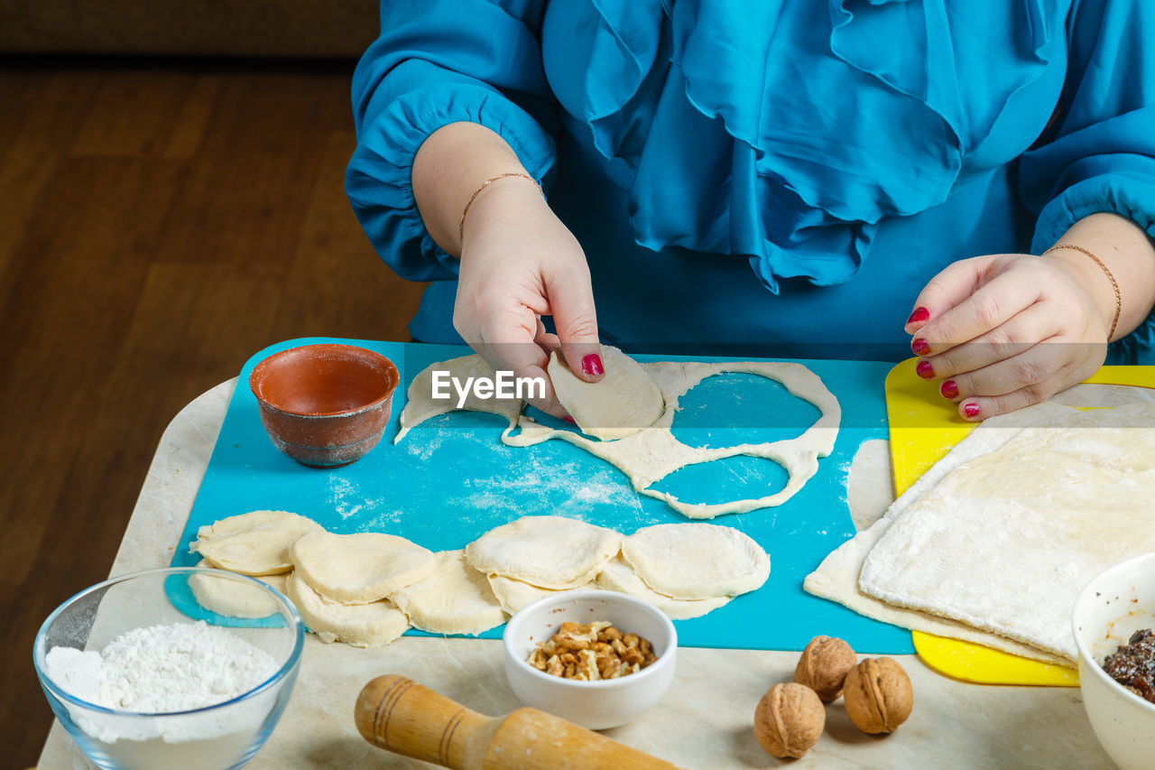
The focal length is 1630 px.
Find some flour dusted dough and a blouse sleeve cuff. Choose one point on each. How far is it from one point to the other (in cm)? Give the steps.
Flour dusted dough: pixel (659, 440), depth ≈ 100.1 cm
Blouse sleeve cuff: pixel (396, 164), depth ≈ 109.1 cm
Offset in the image plane ≈ 25.0 cm
Depth offset = 109.1 - 100.1 = 9.0 cm
Distance = √(offset in the image plane² + depth offset²) = √(25.0² + 9.0²) = 26.6 cm
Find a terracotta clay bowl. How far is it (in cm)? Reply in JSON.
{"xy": [325, 402], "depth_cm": 99.7}
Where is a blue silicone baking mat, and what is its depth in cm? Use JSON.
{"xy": [577, 482], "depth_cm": 96.4}
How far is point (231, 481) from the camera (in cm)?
96.0
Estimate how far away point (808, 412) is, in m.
1.032
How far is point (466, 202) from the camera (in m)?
1.048
